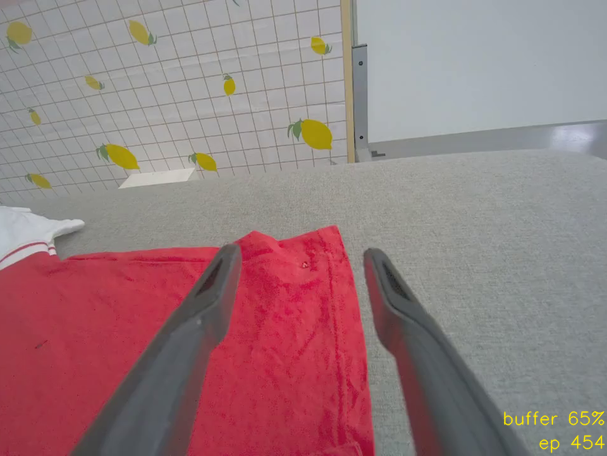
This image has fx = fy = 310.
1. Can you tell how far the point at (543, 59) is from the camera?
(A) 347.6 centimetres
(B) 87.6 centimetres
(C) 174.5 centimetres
(B) 87.6 centimetres
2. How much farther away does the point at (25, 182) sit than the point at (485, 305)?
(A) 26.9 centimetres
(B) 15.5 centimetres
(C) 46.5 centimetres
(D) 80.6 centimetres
(D) 80.6 centimetres
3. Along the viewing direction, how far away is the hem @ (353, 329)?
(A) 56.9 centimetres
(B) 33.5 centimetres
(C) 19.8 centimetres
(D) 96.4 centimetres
(C) 19.8 centimetres
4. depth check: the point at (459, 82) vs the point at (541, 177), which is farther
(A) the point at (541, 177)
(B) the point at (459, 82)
(B) the point at (459, 82)
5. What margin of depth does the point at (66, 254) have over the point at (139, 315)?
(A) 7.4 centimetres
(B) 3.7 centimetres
(A) 7.4 centimetres
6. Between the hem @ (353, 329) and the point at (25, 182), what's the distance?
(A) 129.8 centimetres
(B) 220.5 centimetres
(A) 129.8 centimetres
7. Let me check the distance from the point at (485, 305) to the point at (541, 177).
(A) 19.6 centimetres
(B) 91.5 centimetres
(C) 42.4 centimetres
(A) 19.6 centimetres
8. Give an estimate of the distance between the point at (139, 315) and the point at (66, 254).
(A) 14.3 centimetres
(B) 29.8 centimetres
(A) 14.3 centimetres
